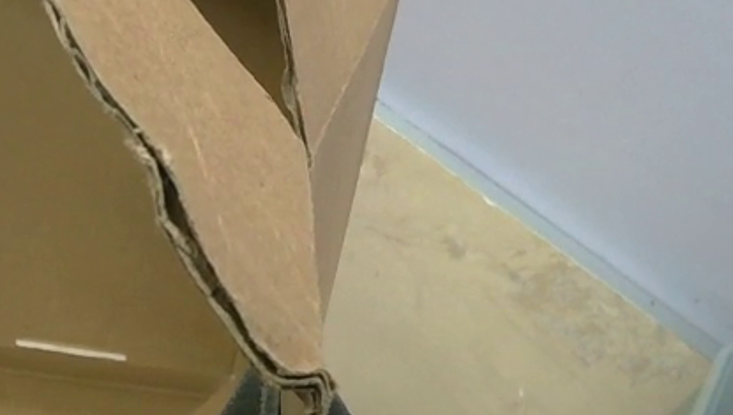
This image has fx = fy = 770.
Prompt: From this vantage point, how far off is point column 721, row 285? No need to be exact. Tell me briefly.
Response: Around 671 millimetres.

Prompt: Can you measure point column 30, row 101 to point column 99, row 294? No need to be exact. Tell me briefly.
Response: Approximately 109 millimetres.

Prompt: What is the direct line distance between point column 677, row 355 and point column 555, row 159? No need to be exact. Tell me briefly.
Response: Looks like 194 millimetres.

Prompt: Point column 99, row 294 — depth? No need to be exact. Tell me briefly.
Response: Close to 393 millimetres.

Prompt: In this picture, how far from the camera is point column 30, row 101? No need to be exact. Tell me briefly.
Response: Somewhere near 341 millimetres.

Prompt: Camera-to-point column 555, row 159 range? No need to be exact. Tell me briefly.
Response: I'd estimate 703 millimetres.

Prompt: Which is closer to the camera if you compare point column 68, row 401 and point column 520, row 2? Tell me briefly.
Response: The closer one is point column 68, row 401.

